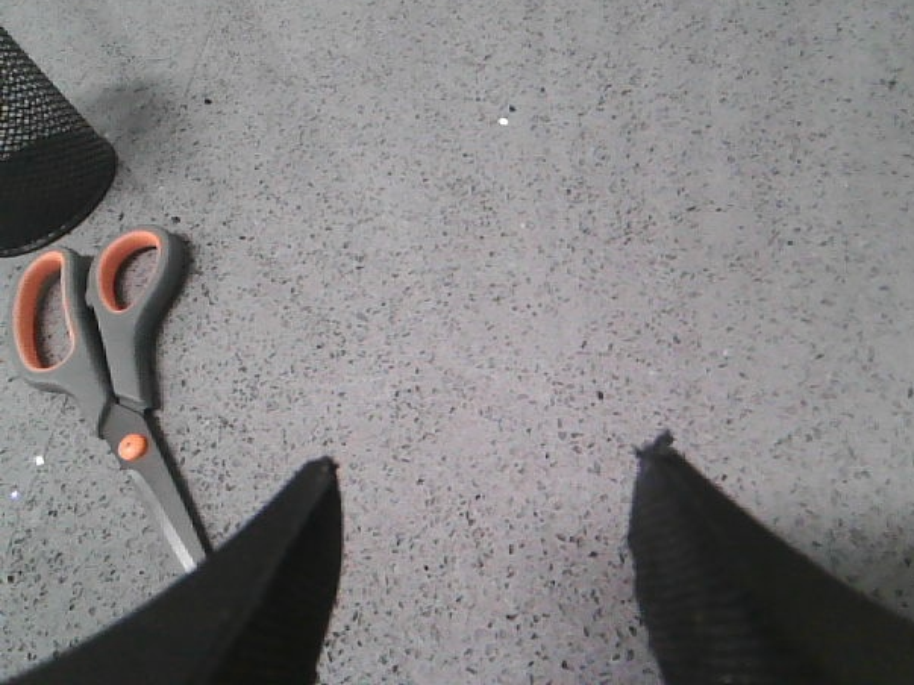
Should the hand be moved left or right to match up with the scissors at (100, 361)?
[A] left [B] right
[A] left
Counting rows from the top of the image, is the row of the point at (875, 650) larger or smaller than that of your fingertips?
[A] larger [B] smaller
[A] larger
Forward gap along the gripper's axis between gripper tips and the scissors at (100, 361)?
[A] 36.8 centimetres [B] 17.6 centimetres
[B] 17.6 centimetres
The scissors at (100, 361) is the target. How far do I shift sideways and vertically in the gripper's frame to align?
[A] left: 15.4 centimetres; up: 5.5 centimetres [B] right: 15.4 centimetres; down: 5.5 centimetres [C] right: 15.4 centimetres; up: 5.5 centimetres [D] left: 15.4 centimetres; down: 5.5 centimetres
[D] left: 15.4 centimetres; down: 5.5 centimetres
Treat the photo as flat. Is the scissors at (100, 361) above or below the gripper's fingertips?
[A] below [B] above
[B] above
